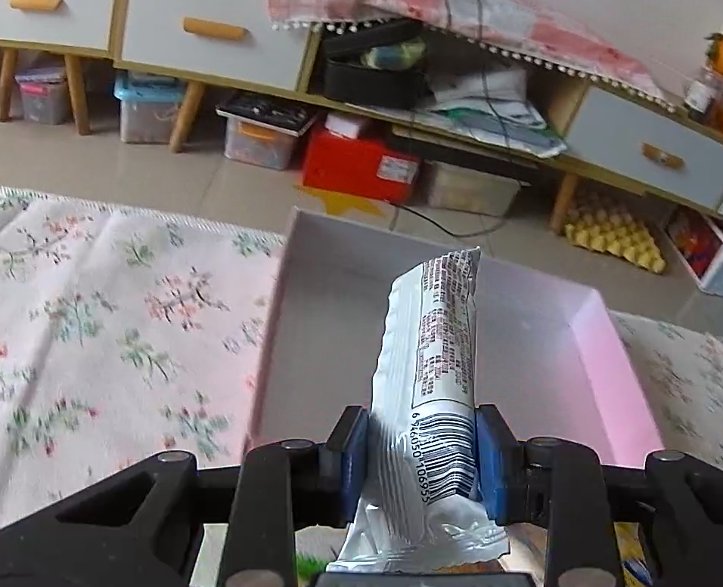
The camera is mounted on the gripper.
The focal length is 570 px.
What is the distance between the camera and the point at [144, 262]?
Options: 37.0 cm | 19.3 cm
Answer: 37.0 cm
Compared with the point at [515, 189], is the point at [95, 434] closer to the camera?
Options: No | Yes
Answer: Yes
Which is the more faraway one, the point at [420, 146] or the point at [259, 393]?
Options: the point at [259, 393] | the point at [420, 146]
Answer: the point at [420, 146]
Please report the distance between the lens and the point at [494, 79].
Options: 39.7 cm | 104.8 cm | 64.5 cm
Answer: 104.8 cm
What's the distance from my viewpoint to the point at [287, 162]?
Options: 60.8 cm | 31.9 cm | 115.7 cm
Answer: 115.7 cm
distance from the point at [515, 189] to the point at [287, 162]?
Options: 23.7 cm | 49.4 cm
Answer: 49.4 cm
